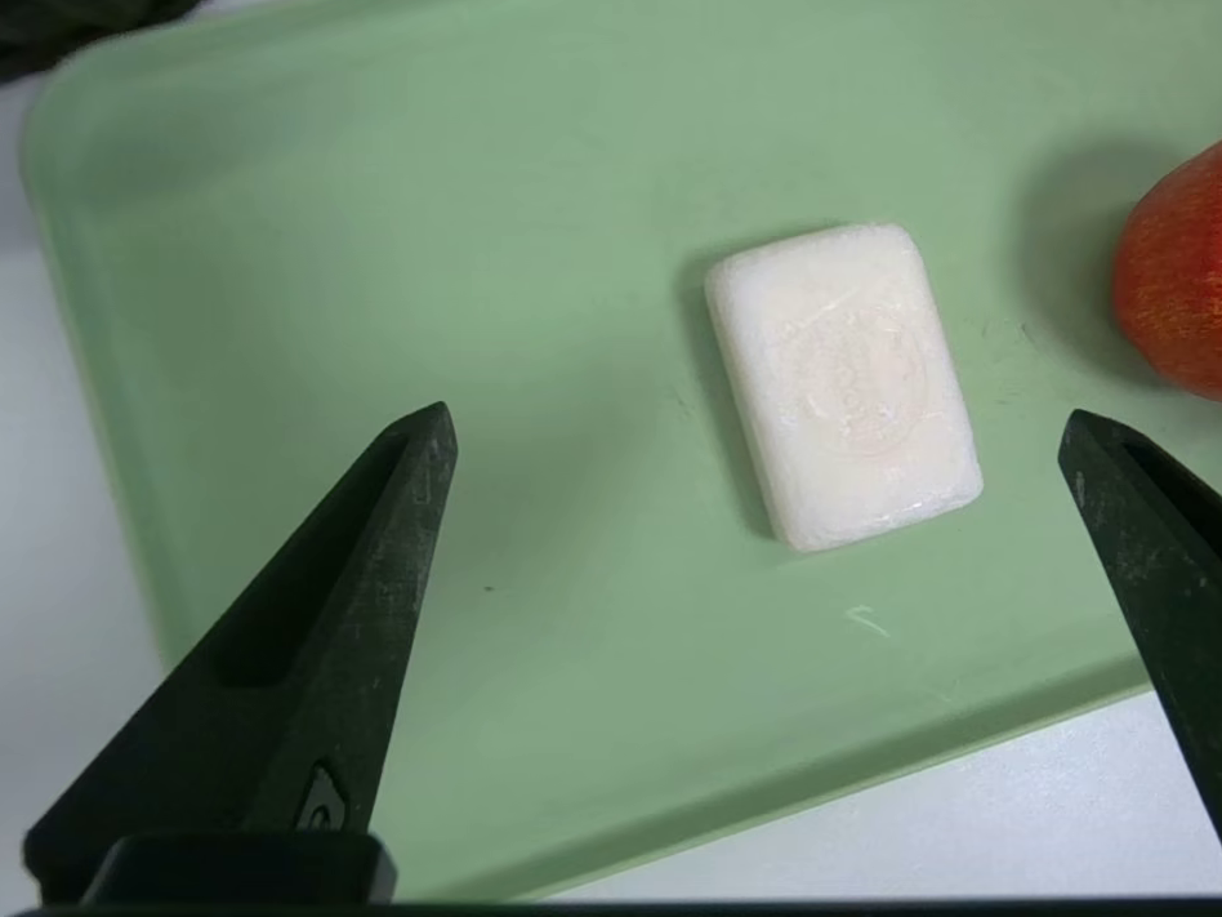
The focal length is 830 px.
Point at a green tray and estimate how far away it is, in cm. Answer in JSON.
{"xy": [400, 192], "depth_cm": 25.0}
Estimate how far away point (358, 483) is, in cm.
10.0
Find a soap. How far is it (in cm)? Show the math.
Location: (817, 299)
Opposite edges: (801, 237), (887, 530)
Size in the image = sqrt((887 - 801)^2 + (530 - 237)^2) = 305 px
Physical size: about 8.5 cm
Distance from the camera = focal length * physical size / size in the image = 830 * 8.5 / 305 = 23.1 cm
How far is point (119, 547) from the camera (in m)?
0.24
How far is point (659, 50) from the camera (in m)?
0.26
